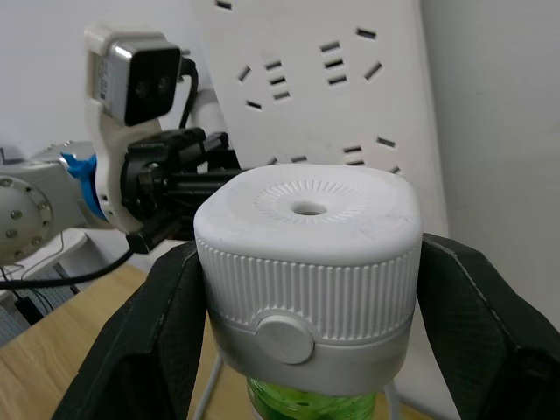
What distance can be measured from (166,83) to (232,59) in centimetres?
6.2

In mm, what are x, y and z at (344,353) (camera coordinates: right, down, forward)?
(14, 32, 76)

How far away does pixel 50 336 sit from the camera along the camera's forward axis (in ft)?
1.582

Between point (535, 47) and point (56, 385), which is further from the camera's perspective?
point (56, 385)

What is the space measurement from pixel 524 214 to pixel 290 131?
132mm

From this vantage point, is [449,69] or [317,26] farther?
[449,69]

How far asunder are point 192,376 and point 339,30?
4.77 inches

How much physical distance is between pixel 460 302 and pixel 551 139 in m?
0.129

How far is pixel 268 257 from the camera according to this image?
0.236 ft

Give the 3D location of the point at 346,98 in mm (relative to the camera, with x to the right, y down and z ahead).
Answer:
(27, -44, 136)

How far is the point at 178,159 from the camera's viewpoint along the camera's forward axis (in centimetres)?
18.6

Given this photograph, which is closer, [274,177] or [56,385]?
[274,177]

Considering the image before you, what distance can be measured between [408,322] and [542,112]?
0.132 meters

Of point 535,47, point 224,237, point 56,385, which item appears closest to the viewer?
point 224,237

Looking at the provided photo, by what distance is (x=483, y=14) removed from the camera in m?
0.146

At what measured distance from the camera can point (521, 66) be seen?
14.7 cm

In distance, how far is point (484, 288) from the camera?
6.7 cm

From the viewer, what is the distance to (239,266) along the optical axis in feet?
0.247

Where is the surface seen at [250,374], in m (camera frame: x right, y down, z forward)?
(-0.007, 0.042, 0.087)

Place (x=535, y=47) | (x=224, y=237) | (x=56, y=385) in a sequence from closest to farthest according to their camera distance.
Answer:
(x=224, y=237), (x=535, y=47), (x=56, y=385)

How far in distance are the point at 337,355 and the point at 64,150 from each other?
0.232 m

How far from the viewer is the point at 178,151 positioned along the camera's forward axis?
0.186 m

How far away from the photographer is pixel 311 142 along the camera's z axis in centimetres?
15.0
